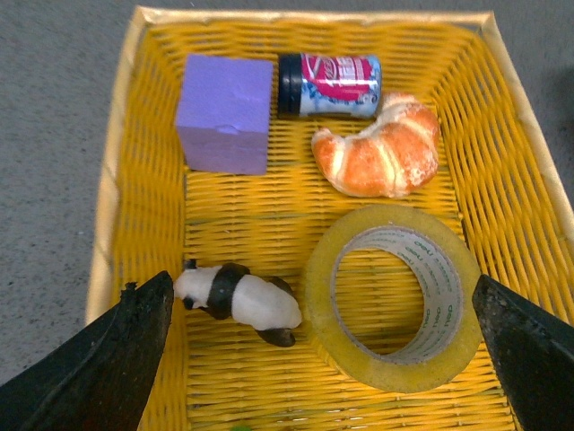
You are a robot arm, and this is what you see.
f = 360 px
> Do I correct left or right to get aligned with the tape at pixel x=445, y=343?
Confirmed: right.
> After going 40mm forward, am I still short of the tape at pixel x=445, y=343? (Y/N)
Y
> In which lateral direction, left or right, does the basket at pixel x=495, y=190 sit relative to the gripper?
The basket at pixel x=495, y=190? right.
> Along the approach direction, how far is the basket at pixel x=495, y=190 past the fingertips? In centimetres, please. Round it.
Roughly 16cm.
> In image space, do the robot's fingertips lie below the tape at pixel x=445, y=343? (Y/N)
N.
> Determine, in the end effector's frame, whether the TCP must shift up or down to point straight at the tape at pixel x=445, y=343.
You'd move down.
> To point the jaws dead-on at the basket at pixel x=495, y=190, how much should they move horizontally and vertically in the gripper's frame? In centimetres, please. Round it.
Move the gripper 15cm right and 5cm down.
